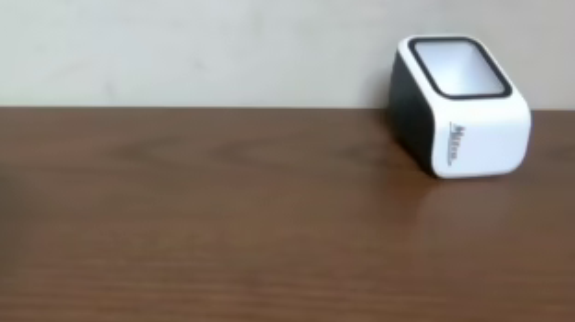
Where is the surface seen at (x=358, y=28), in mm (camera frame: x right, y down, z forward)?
(66, -127, 601)

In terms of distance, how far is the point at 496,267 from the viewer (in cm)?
41.1

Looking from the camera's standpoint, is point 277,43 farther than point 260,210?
Yes

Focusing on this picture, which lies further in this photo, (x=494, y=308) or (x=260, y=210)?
(x=260, y=210)

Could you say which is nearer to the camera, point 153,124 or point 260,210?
point 260,210

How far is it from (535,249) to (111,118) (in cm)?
37.8

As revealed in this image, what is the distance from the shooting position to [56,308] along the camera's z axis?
33.1cm

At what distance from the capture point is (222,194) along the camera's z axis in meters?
0.461

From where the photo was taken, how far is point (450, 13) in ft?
2.001

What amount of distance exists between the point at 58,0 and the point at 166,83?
127 mm

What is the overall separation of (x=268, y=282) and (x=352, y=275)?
0.056 meters

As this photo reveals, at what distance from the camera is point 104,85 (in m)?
0.582

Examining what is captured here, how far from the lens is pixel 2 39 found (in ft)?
1.783

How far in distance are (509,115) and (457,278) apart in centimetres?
16.7

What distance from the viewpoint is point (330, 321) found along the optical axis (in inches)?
13.71

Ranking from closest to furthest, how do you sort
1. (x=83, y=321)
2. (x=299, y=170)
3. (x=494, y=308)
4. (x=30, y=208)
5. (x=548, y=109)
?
(x=83, y=321), (x=494, y=308), (x=30, y=208), (x=299, y=170), (x=548, y=109)

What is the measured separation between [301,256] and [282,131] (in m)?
0.190

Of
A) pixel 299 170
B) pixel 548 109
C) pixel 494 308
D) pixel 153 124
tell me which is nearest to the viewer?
pixel 494 308

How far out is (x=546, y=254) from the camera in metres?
0.430

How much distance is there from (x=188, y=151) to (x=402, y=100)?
194mm

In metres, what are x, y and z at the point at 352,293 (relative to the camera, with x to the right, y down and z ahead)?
(0.039, 0.082, 0.372)

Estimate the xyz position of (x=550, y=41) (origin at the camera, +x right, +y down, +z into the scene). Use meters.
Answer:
(0.259, -0.118, 0.643)

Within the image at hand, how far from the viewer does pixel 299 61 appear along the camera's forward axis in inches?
23.91
